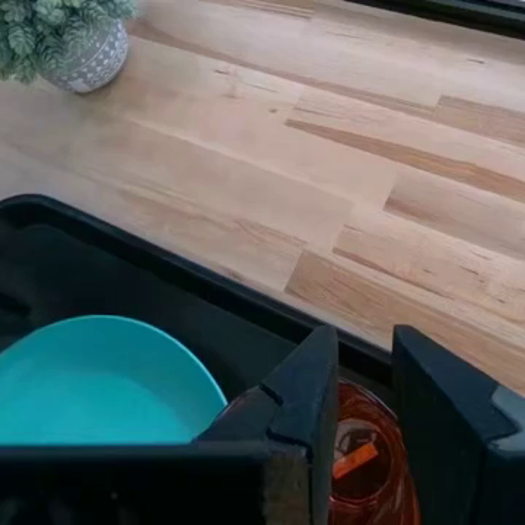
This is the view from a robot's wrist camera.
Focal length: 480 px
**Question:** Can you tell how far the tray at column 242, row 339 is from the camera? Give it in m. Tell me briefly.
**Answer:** I'd estimate 0.363 meters.

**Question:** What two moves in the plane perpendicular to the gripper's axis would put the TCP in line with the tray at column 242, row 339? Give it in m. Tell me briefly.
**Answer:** Go 0.073 meters to the left and 0.126 meters down.

